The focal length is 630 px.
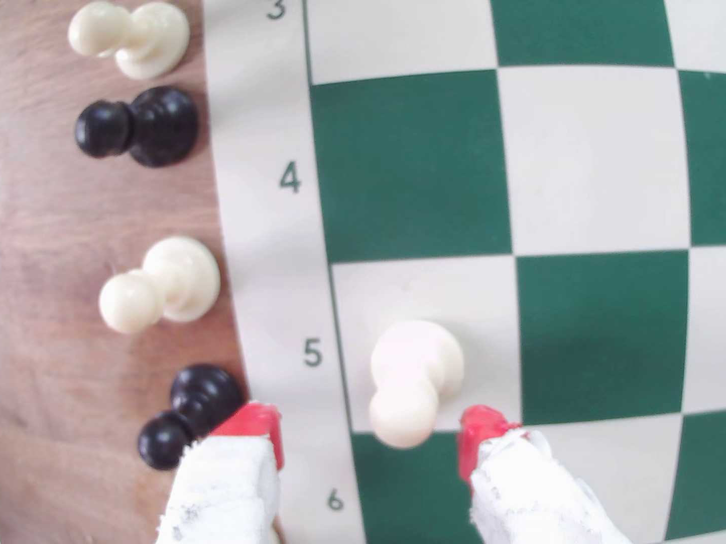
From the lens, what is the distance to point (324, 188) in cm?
12.5

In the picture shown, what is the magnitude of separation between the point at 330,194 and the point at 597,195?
0.175ft

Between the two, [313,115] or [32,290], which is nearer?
[313,115]

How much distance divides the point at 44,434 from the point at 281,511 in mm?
79

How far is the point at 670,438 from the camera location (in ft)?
0.40

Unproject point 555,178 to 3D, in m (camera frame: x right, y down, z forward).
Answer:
(0.037, -0.018, 0.115)

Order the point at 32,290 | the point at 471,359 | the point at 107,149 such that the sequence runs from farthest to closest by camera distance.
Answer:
the point at 32,290 > the point at 471,359 > the point at 107,149

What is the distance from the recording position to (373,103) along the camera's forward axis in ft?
0.39

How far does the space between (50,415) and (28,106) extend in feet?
0.29

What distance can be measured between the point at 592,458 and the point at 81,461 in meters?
0.14

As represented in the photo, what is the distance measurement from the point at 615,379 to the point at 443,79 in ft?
0.23

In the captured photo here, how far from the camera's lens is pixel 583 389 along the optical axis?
12.4 centimetres

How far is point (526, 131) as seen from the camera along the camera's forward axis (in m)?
0.11

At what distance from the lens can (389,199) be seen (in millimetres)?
123

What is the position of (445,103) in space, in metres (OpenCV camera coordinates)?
(0.016, -0.033, 0.116)

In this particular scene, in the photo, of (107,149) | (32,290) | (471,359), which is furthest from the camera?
(32,290)

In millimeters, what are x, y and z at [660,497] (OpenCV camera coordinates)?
(70, 54, 125)

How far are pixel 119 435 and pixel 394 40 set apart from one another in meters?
0.12

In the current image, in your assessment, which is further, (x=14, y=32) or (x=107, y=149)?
(x=14, y=32)

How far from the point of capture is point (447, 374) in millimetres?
122

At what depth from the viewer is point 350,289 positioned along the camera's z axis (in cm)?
12.9

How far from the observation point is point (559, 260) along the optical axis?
0.12 meters
